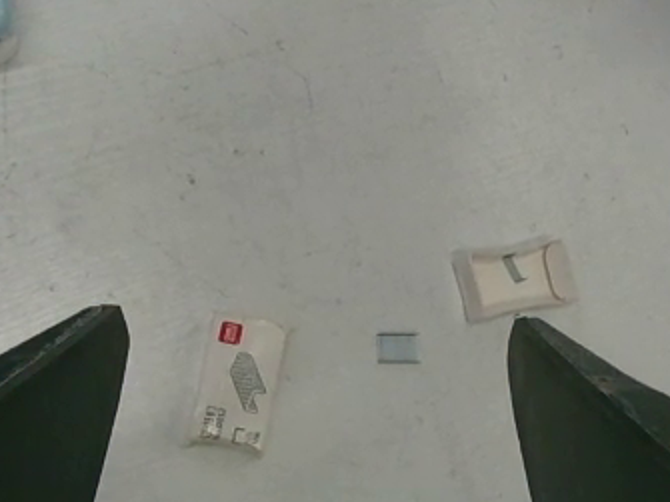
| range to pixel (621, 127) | 16 inches |
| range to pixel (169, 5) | 14 inches |
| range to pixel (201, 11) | 14 inches |
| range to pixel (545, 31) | 16 inches |
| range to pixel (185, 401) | 13 inches |
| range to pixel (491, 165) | 15 inches |
